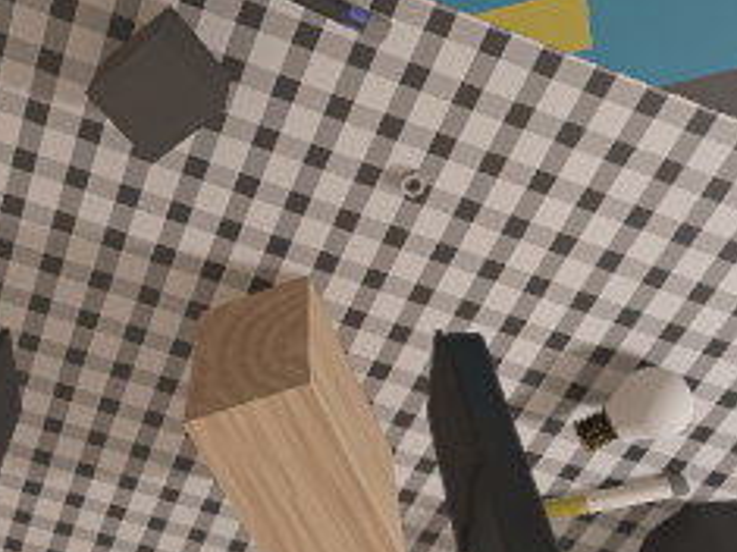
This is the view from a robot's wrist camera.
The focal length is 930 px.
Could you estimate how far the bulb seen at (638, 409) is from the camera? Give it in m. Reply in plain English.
The range from the camera to the bulb seen at (638, 409) is 0.440 m.
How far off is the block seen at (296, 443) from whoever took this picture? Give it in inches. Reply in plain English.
From the lens, the block seen at (296, 443) is about 14.6 in away.
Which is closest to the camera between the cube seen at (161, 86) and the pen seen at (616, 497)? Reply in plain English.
Between the cube seen at (161, 86) and the pen seen at (616, 497), the one more in the foreground is the cube.
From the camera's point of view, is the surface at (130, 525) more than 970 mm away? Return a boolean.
false
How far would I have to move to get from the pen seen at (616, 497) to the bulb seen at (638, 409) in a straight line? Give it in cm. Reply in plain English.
The vector from the pen seen at (616, 497) to the bulb seen at (638, 409) has a length of 7.5 cm.
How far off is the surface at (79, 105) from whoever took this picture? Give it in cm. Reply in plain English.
From where the picture was taken, the surface at (79, 105) is about 37.4 cm away.
